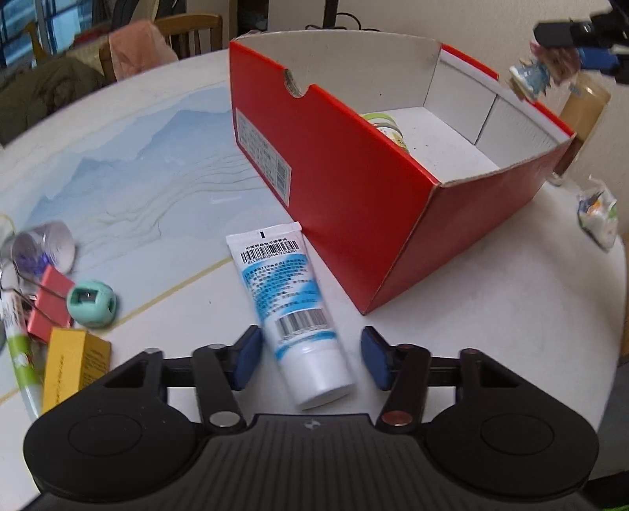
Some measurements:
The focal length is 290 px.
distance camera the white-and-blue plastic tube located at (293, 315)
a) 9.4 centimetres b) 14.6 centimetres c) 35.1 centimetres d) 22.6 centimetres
b) 14.6 centimetres
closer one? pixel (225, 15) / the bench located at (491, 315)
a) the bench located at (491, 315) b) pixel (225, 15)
a) the bench located at (491, 315)
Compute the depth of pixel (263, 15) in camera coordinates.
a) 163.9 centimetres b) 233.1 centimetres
b) 233.1 centimetres
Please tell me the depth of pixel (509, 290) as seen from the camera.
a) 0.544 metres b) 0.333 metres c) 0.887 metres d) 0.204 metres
d) 0.204 metres
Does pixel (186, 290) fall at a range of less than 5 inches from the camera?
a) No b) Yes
a) No
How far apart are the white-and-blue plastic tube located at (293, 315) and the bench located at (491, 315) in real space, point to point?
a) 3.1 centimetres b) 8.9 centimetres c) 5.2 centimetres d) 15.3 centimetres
d) 15.3 centimetres
